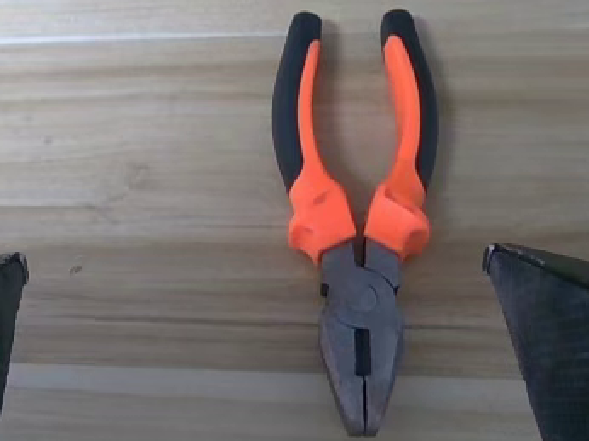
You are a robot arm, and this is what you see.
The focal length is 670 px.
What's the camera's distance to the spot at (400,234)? 0.199 m.
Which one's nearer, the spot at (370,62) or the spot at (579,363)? The spot at (579,363).
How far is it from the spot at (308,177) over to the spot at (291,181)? 0.005 m.
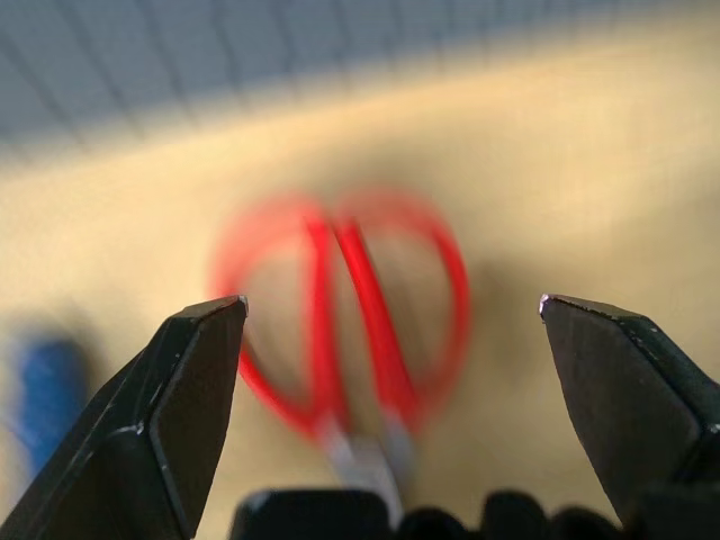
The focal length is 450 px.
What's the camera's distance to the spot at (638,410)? 0.070 m.
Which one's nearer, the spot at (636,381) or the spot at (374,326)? The spot at (636,381).
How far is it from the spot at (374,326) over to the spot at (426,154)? 0.085 m.
